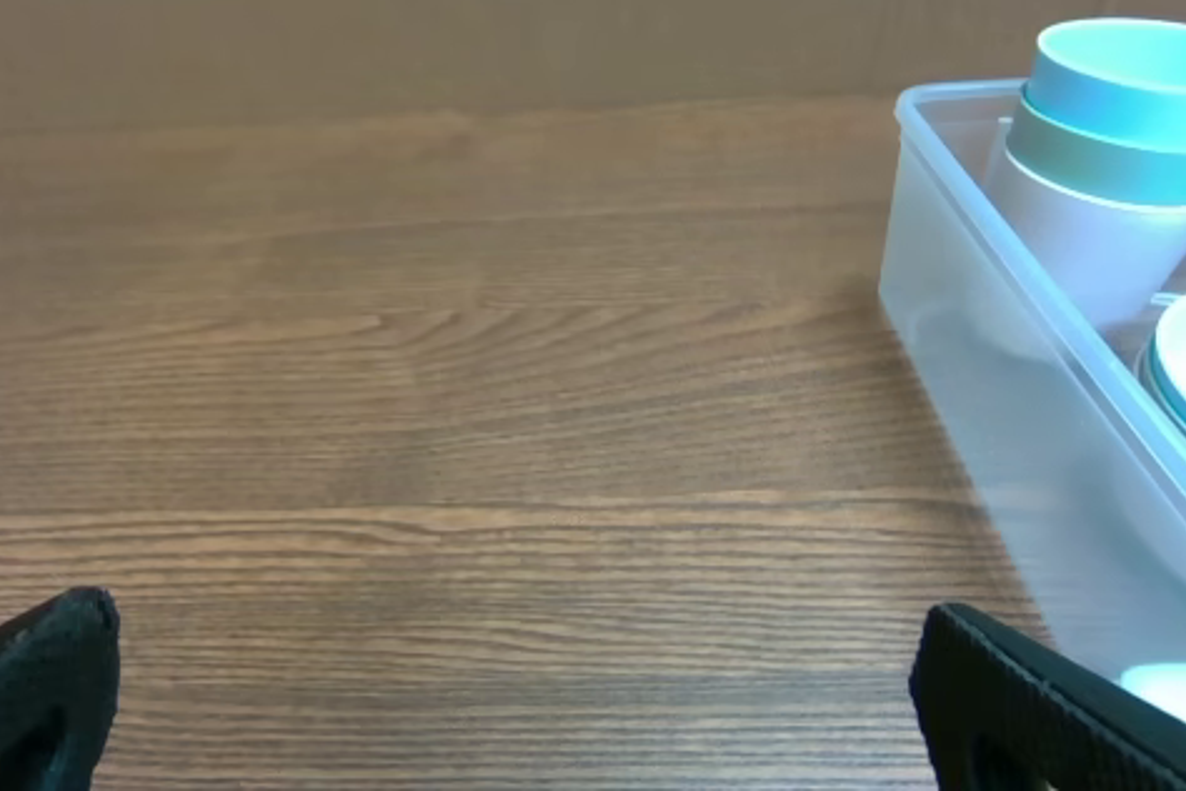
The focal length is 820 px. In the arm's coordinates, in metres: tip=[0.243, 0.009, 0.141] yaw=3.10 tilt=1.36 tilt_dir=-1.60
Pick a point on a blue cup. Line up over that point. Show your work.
Blue cup: at (1167, 63)
Where the gripper would land: below the picture
Gap right in the picture ≈ 0.236 m
Gap up in the picture ≈ 0.246 m
Picture right, in the arm's axes = (cos(yaw), sin(yaw)) = (cos(3.10), sin(3.10)) = (-0.999, 0.042)
Picture up, in the arm's axes = (-sin(yaw), cos(yaw)) = (-0.042, -0.999)
Move = gap right × picture right + gap up × picture up = 0.236 × (-0.999, 0.042) + 0.246 × (-0.042, -0.999) = (-0.246, -0.236) m
Goal = tip + move = (0.243, 0.009) + (-0.246, -0.236) = (-0.003, -0.227) m
Distance to move = √((-0.246)² + (-0.236)²) = 0.341 m
Lined up to begin with (within 0.02 m)? 0.341 ≥ 0.02, so no
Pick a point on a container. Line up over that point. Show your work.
Container: at (1179, 607)
Where the gripper would land: below the picture
Gap right in the picture ≈ 0.156 m
Gap up in the picture ≈ 0.061 m
Picture right, in the arm's axes = (cos(yaw), sin(yaw)) = (cos(3.10), sin(3.10)) = (-0.999, 0.042)
Picture up, in the arm's axes = (-sin(yaw), cos(yaw)) = (-0.042, -0.999)
Move = gap right × picture right + gap up × picture up = 0.156 × (-0.999, 0.042) + 0.061 × (-0.042, -0.999) = (-0.158, -0.054) m
Goal = tip + move = (0.243, 0.009) + (-0.158, -0.054) = (0.085, -0.045) m
Distance to move = √((-0.158)² + (-0.054)²) = 0.167 m
Lined up to begin with (within 0.02 m)? 0.167 ≥ 0.02, so no
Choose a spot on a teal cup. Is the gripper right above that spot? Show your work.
Teal cup: at (1112, 168)
Where the gripper would land: below the picture
Gap right in the picture ≈ 0.199 m
Gap up in the picture ≈ 0.201 m
Picture right, in the arm's axes = (cos(yaw), sin(yaw)) = (cos(3.10), sin(3.10)) = (-0.999, 0.042)
Picture up, in the arm's axes = (-sin(yaw), cos(yaw)) = (-0.042, -0.999)
Move = gap right × picture right + gap up × picture up = 0.199 × (-0.999, 0.042) + 0.201 × (-0.042, -0.999) = (-0.207, -0.192) m
Goal = tip + move = (0.243, 0.009) + (-0.207, -0.192) = (0.036, -0.183) m
Distance to move = √((-0.207)² + (-0.192)²) = 0.282 m
Lined up (within 0.02 m)? 0.282 ≥ 0.02, so no
